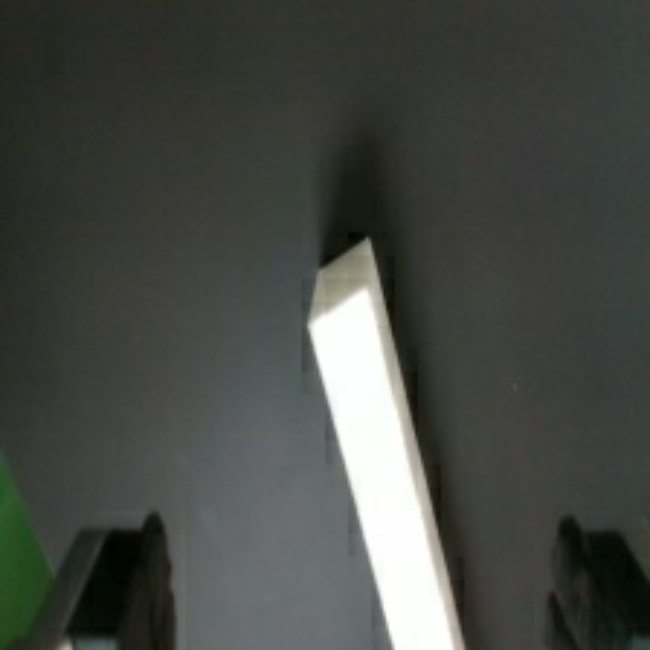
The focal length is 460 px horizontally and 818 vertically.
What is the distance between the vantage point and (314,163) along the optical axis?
165 mm

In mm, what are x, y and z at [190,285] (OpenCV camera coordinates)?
(-55, -8, 180)

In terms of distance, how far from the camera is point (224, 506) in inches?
7.88

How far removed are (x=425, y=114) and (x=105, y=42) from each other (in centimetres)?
11.3

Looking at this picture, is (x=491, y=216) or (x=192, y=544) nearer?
(x=491, y=216)

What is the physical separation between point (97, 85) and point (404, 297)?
0.121 meters

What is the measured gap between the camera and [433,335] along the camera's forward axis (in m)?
0.174

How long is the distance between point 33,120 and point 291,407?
11.5cm

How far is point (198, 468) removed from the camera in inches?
7.77

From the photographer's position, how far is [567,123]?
0.505ft

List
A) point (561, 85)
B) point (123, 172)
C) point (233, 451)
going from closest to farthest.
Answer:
point (561, 85), point (123, 172), point (233, 451)

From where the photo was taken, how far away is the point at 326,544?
0.199m

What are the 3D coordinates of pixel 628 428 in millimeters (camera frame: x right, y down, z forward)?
(113, 23, 174)

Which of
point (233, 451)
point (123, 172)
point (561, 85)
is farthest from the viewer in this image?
point (233, 451)

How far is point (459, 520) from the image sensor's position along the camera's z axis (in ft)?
0.624

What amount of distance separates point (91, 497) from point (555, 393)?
19.7 cm

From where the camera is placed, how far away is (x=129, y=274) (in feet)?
0.595

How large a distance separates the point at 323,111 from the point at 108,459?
12.7 centimetres

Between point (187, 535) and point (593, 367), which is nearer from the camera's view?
point (593, 367)

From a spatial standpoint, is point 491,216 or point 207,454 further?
point 207,454

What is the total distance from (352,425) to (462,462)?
2.31 inches

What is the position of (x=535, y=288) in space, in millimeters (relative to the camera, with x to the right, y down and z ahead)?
(75, -6, 167)

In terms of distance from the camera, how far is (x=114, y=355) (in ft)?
0.622
